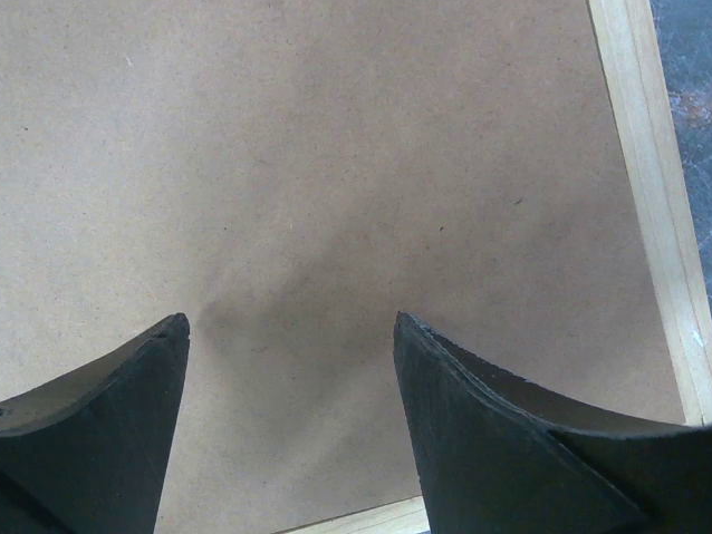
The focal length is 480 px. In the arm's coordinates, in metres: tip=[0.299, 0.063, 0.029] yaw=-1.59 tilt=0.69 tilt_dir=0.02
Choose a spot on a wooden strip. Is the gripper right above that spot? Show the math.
Wooden strip: at (622, 20)
Where the gripper would land: (291, 311)
Offset right in the image ≈ 0.097 m
Offset up in the image ≈ 0.090 m
Image right, in the arm's axes = (cos(yaw), sin(yaw)) = (cos(-1.59), sin(-1.59)) = (-0.019, -1.000)
Image up, in the arm's axes = (-sin(yaw), cos(yaw)) = (1.000, -0.019)
Move = offset right × image right + offset up × image up = 0.097 × (-0.019, -1.000) + 0.090 × (1.000, -0.019) = (0.088, -0.099) m
Goal = tip + move = (0.299, 0.063) + (0.088, -0.099) = (0.387, -0.036) m
Length of the move = √(0.088² + (-0.099)²) = 0.132 m
Lined up (within 0.02 m)? 0.132 ≥ 0.02, so no
